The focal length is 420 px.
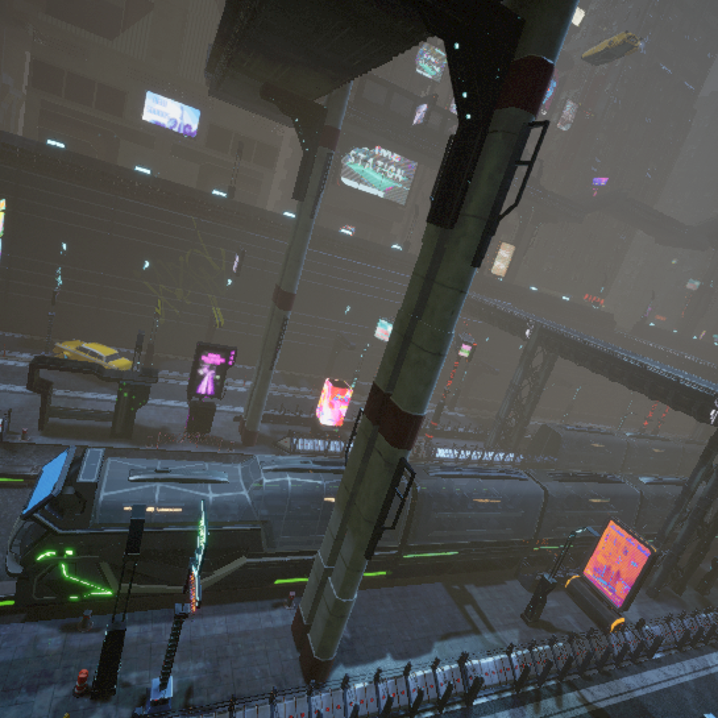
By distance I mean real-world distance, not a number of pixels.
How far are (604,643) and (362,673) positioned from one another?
1167cm

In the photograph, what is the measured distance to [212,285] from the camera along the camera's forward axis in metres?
35.3

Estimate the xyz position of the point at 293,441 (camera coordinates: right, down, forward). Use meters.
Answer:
(-4.35, 5.32, 27.61)

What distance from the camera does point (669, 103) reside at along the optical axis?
6039cm

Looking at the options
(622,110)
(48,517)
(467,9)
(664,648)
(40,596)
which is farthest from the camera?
(622,110)

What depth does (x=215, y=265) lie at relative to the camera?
34.6 m

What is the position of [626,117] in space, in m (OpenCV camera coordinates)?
(37.41, -34.00, 59.17)

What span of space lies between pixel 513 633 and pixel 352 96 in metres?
48.6

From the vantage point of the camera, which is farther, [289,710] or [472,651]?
[472,651]

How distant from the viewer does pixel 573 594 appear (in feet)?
75.4

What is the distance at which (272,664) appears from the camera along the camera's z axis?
48.6 feet

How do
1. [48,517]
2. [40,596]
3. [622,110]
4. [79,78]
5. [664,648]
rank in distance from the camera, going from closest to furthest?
1. [48,517]
2. [40,596]
3. [664,648]
4. [79,78]
5. [622,110]

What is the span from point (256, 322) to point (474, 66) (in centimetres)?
3101

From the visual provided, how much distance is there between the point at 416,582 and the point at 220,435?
46.4 ft

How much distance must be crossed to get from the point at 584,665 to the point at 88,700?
18225 millimetres

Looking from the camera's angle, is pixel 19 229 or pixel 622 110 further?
pixel 622 110

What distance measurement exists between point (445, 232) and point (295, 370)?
31664mm

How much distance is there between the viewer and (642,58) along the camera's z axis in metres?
55.0

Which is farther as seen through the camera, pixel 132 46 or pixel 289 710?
pixel 132 46

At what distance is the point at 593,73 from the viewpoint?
189 ft

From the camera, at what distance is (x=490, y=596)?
21.4 metres

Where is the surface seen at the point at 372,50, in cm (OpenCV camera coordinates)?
(42, -1024, 1342)

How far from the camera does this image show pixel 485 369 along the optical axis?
4830cm
